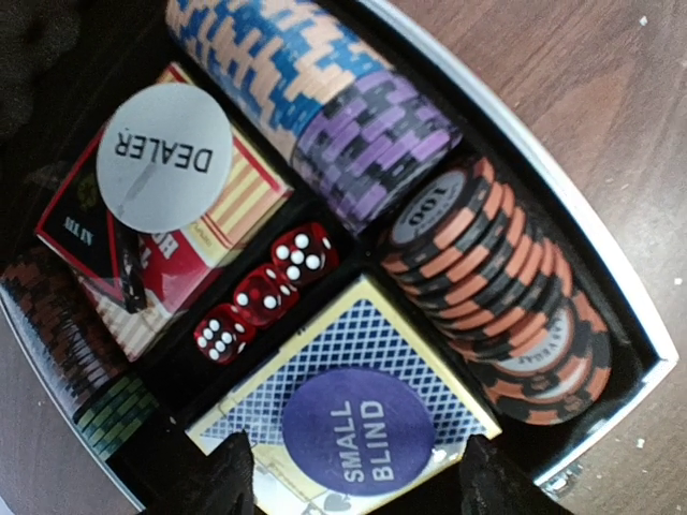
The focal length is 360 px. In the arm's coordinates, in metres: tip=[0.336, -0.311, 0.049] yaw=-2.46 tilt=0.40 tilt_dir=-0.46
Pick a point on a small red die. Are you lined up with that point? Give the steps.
Small red die: at (222, 333)
Going straight down, the gripper lands at: (361, 442)
Gap right in the image ≈ -0.047 m
Gap up in the image ≈ 0.031 m
Image right, in the arm's axes = (cos(yaw), sin(yaw)) = (cos(-2.46), sin(-2.46)) = (-0.777, -0.630)
Image up, in the arm's axes = (-sin(yaw), cos(yaw)) = (0.630, -0.777)
Move = gap right * image right + gap up * image up = -0.047 * (-0.777, -0.630) + 0.031 * (0.630, -0.777) = (0.056, 0.006) m
Goal = tip + move = (0.336, -0.311) + (0.056, 0.006) = (0.392, -0.305) m
Distance to move = sqrt(0.056^2 + 0.006^2) = 0.056 m
Lined up (within 0.02 m)? 0.056 >= 0.02, so no
